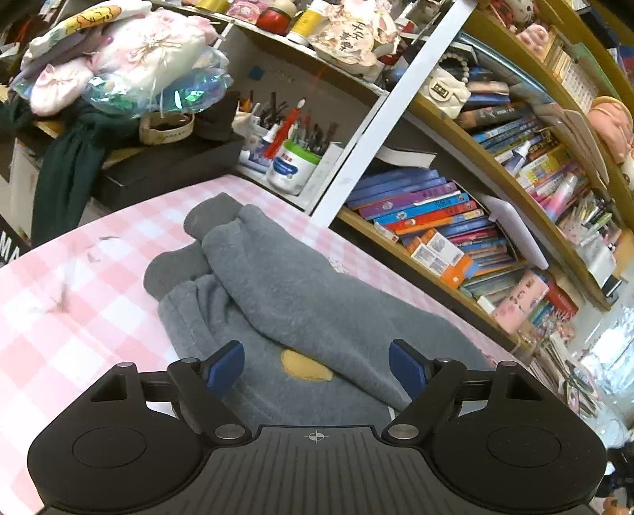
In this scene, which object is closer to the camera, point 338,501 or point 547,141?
point 338,501

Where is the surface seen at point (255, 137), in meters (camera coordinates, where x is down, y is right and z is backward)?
(-0.326, -0.150, -0.651)

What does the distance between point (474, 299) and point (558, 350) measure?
0.33 meters

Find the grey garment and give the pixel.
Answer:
(301, 293)

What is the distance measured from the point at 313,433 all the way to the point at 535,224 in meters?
0.83

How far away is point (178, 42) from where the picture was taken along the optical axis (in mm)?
276

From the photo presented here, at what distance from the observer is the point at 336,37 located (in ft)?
1.39

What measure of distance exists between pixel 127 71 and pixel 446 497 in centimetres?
45.0

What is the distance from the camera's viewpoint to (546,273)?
2.329ft

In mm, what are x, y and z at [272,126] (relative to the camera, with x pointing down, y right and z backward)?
(-358, -111, -657)

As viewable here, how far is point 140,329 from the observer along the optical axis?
6.34 inches

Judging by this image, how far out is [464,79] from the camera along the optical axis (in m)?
0.46

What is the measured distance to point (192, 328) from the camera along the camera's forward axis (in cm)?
16.8

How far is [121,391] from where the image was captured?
75 millimetres

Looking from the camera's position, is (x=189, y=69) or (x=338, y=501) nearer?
(x=338, y=501)

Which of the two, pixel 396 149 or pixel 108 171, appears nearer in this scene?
pixel 108 171

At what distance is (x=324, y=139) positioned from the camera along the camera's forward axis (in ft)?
2.40

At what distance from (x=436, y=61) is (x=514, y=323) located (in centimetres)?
62.4
